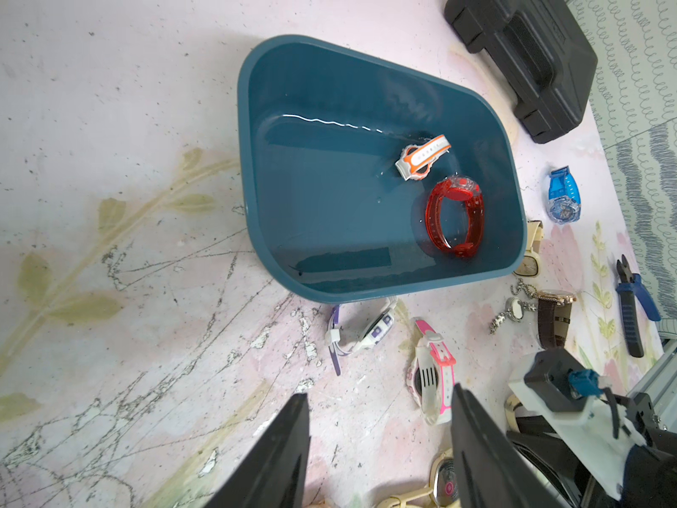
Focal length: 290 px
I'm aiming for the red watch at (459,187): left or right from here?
Right.
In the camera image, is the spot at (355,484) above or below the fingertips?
Below.
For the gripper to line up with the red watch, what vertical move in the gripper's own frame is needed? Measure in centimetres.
1.0 cm up.
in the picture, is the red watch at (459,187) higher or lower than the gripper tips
Higher.
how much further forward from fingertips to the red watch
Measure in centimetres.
21.7 cm.
